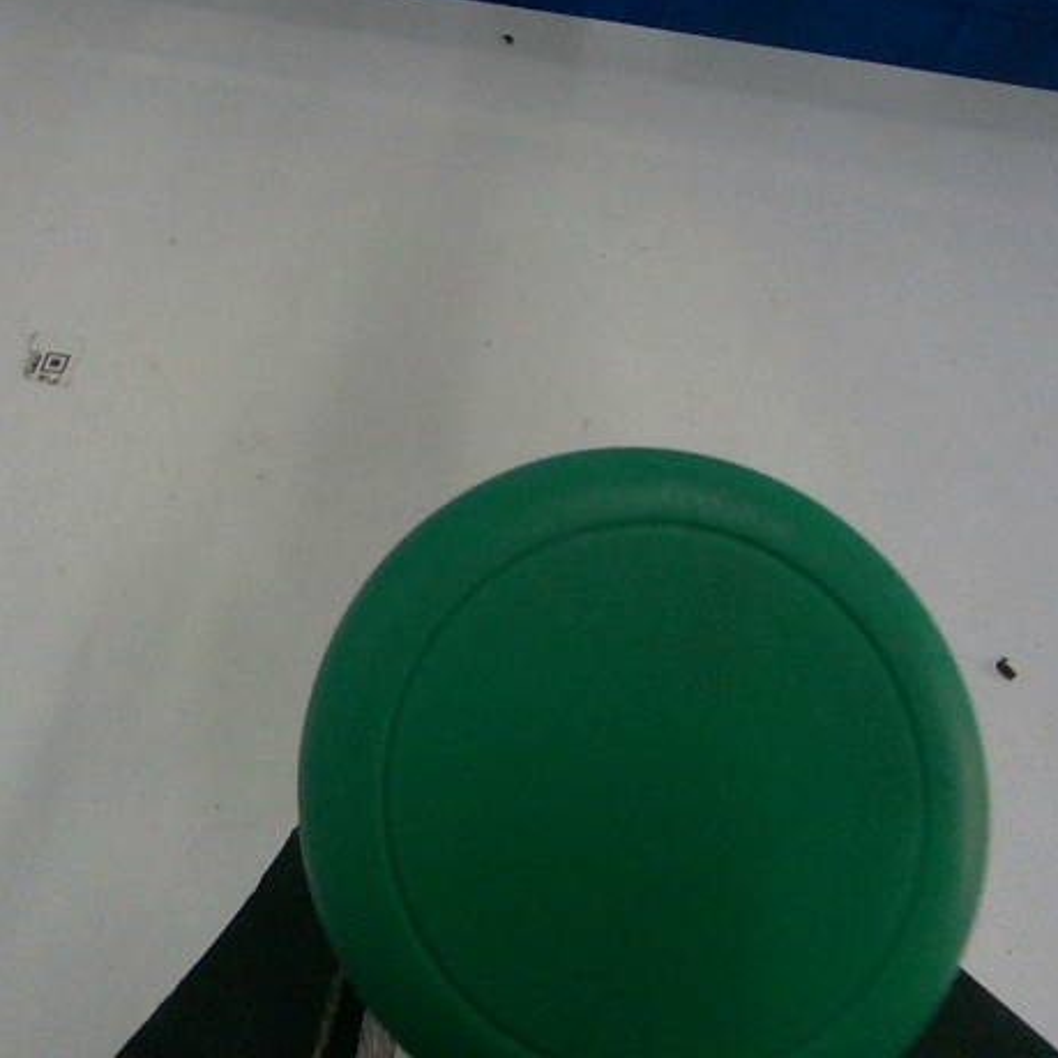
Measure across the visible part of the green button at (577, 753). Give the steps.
Actual size ≈ 4.6 cm
Edges: (303, 753), (980, 753)
Size in pixels = 980 - 303 = 677 px
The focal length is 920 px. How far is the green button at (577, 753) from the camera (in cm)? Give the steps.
Distance from the camera = focal length · actual size / size in pixels = 920 · 4.6 / 677 = 6.3 cm
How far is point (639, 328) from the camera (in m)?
0.311
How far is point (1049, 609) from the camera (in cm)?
27.1
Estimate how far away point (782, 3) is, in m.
0.612
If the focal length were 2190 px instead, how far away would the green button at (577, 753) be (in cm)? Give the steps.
Distance from the camera = focal length · actual size / size in pixels = 2190 · 4.6 / 677 = 14.9 cm
